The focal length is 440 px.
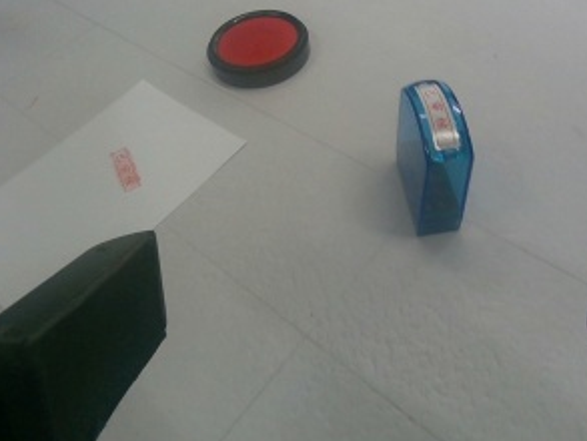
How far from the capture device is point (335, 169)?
0.787 feet

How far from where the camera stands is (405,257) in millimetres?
203

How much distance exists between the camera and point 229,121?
27.6 centimetres

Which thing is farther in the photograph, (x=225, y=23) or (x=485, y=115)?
(x=225, y=23)

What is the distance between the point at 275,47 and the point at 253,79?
0.095ft

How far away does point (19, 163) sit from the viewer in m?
0.289

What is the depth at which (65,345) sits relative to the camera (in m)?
0.065

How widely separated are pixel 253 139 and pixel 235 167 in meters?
0.022

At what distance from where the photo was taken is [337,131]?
0.836 feet

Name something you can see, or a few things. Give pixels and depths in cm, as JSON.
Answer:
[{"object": "stamp", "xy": [433, 155], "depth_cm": 16.6}]

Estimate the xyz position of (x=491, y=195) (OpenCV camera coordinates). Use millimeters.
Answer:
(101, -13, 212)

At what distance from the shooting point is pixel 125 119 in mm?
295

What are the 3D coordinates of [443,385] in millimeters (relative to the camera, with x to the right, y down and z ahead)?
(61, 67, 170)

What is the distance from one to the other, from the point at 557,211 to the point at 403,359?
106mm

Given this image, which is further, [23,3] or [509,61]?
[23,3]

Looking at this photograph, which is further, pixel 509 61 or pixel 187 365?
pixel 509 61

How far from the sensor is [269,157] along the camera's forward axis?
0.254m

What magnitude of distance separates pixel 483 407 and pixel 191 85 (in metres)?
0.259
